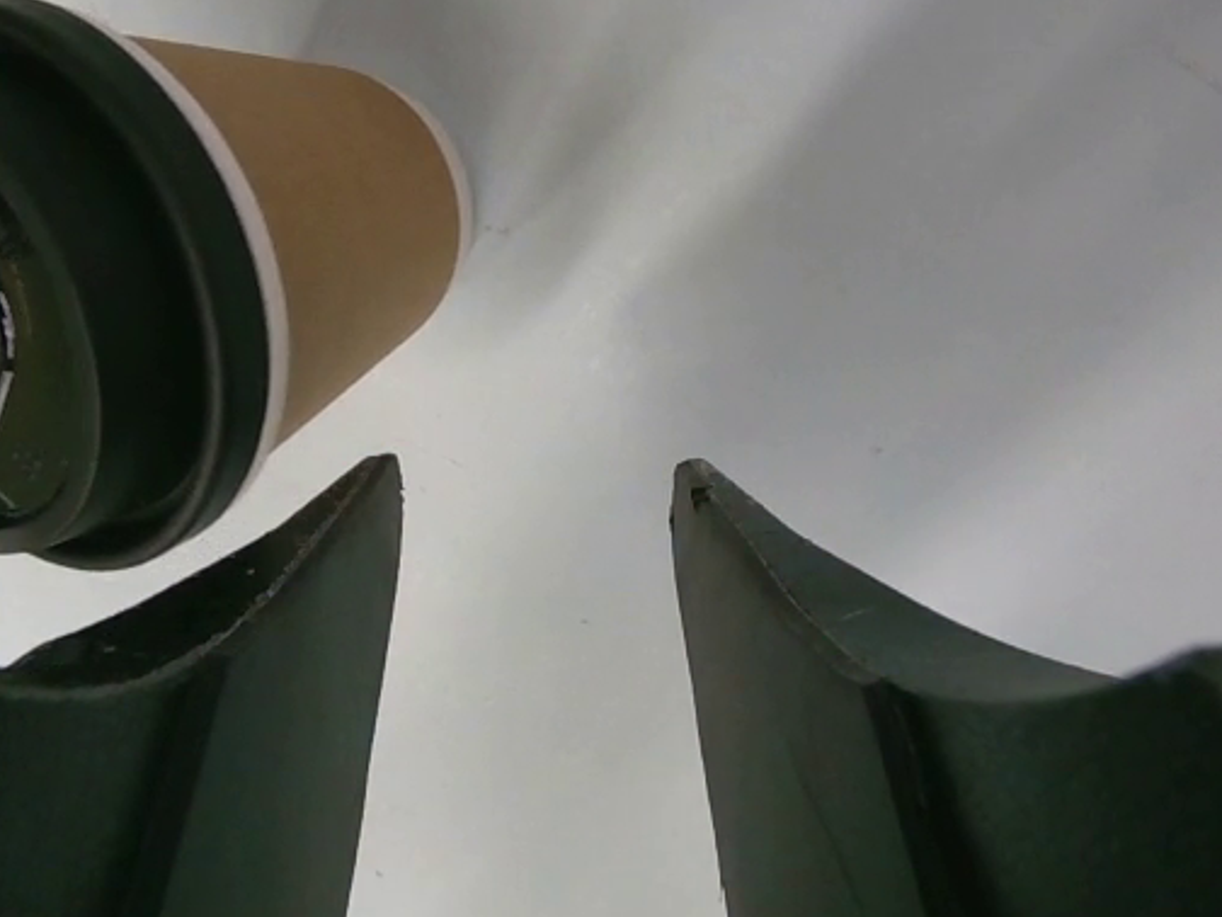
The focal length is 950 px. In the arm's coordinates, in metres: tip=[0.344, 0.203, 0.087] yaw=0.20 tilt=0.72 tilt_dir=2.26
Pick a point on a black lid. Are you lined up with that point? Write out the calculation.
Black lid: pixel (15, 260)
Where the gripper would land, going straight down: (662, 365)
Offset right in the image ≈ -0.060 m
Offset up in the image ≈ 0.037 m
Image right, in the arm's axes = (cos(yaw), sin(yaw)) = (cos(0.20), sin(0.20)) = (0.980, 0.199)
Image up, in the arm's axes = (-sin(yaw), cos(yaw)) = (-0.199, 0.980)
Move = offset right * image right + offset up * image up = -0.060 * (0.980, 0.199) + 0.037 * (-0.199, 0.980) = (-0.066, 0.024) m
New position = tip + move = (0.344, 0.203) + (-0.066, 0.024) = (0.278, 0.227) m
Distance to move = sqrt((-0.066)^2 + 0.024^2) = 0.070 m
Lined up (within 0.02 m)? 0.070 >= 0.02, so no
